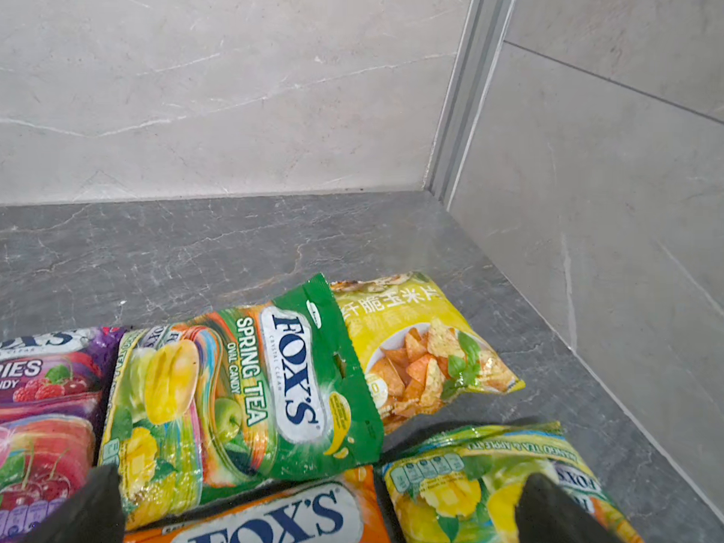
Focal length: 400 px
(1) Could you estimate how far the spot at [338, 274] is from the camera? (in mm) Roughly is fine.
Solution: 398
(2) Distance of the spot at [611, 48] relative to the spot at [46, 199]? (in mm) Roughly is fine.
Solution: 583
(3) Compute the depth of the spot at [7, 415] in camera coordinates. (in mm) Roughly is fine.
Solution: 204
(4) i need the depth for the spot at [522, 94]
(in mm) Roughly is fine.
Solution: 474
